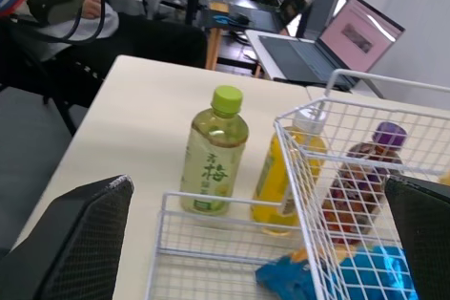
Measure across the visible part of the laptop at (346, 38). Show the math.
Real size ≈ 35.6 cm
Opposite edges: (280, 68), (390, 19)
Apparent size = √((390 − 280)² + (68 − 19)²) = 120 px
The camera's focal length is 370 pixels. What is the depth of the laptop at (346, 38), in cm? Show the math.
Distance = focal length × real size ÷ apparent size = 370 × 35.6 ÷ 120 = 109.8 cm
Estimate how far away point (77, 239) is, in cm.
6.7
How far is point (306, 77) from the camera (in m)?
1.086
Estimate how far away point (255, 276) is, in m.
0.365
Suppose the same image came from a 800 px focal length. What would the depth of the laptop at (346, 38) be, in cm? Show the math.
Distance = focal length × real size ÷ apparent size = 800 × 35.6 ÷ 120 = 237.3 cm
